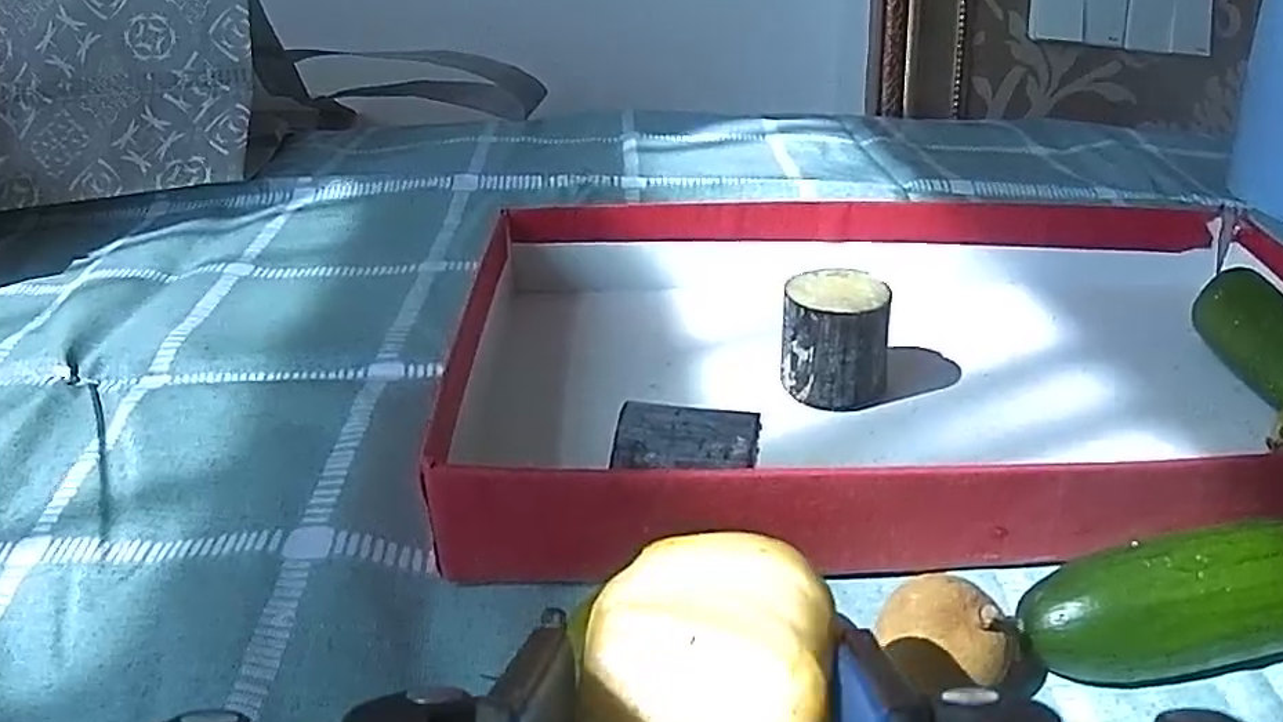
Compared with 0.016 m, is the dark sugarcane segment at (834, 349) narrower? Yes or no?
no
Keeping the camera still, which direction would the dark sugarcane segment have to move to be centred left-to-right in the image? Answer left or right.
left
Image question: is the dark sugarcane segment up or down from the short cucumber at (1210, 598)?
up
